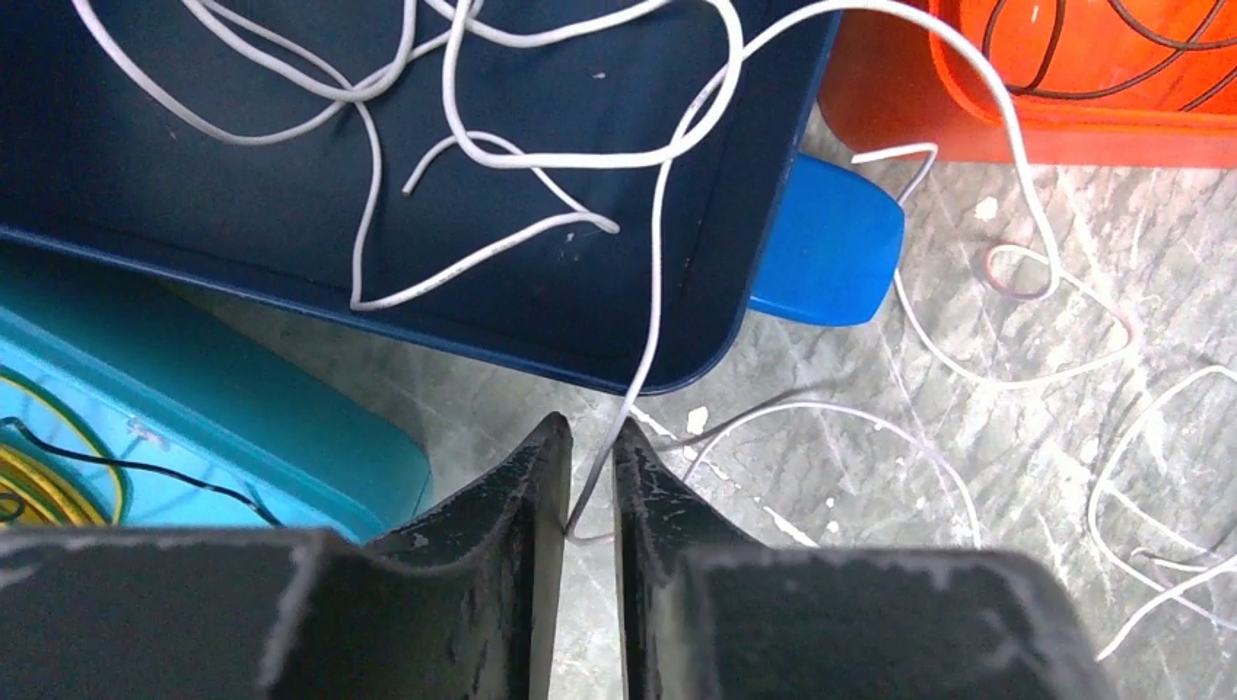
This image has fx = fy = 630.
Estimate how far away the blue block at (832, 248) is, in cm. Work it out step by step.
Real span ≈ 4.1 cm
Endpoints: (808, 324), (856, 174)
Apparent span = √((856 − 808)² + (324 − 174)²) = 157 px
Distance from the camera = focal length × real span ÷ apparent span = 630 × 4.1 ÷ 157 = 16.5 cm
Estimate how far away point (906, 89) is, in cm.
14.5
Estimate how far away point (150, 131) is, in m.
0.154
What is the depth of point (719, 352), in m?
0.127
